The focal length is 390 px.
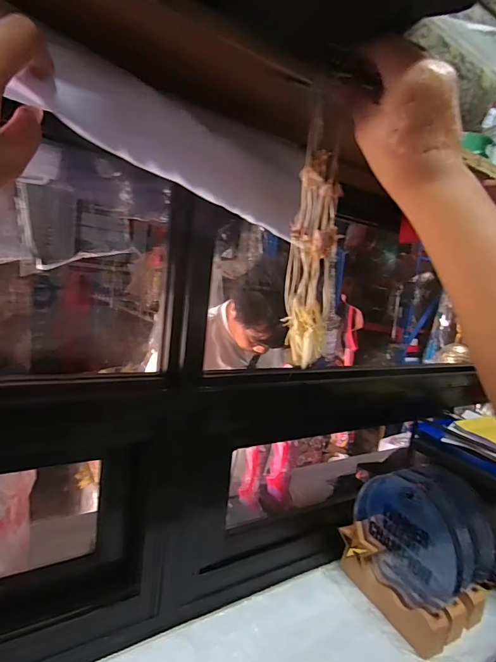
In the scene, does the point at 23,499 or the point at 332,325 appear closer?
the point at 23,499

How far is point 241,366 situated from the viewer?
1.082m

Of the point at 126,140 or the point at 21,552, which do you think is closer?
the point at 126,140

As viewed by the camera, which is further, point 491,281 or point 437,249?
point 437,249

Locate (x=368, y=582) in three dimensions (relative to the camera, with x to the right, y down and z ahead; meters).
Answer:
(0.188, 0.392, 0.603)

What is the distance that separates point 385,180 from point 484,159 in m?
0.294

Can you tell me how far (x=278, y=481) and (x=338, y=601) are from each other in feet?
0.722

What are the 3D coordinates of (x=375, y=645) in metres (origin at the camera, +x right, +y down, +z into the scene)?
(0.169, 0.417, 0.515)

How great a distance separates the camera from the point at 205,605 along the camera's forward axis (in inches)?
20.63

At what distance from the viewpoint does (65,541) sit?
74.0 cm

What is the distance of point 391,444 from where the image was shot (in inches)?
52.39

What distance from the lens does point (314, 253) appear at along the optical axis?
34.7 centimetres

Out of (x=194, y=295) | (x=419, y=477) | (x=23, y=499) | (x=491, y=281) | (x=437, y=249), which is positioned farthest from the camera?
(x=419, y=477)

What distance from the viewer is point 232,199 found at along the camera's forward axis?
37.3 centimetres

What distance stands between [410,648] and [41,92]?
73.2 cm

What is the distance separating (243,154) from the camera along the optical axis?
14.83 inches

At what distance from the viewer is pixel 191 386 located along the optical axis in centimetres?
46.1

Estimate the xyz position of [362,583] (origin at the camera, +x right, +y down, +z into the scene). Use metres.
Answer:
(0.180, 0.399, 0.611)

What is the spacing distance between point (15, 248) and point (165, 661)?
1.712 ft

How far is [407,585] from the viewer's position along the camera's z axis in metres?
0.555

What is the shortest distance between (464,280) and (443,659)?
557 mm

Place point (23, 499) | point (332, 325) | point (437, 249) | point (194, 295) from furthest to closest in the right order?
1. point (332, 325)
2. point (23, 499)
3. point (194, 295)
4. point (437, 249)

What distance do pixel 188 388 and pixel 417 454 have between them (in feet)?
1.559
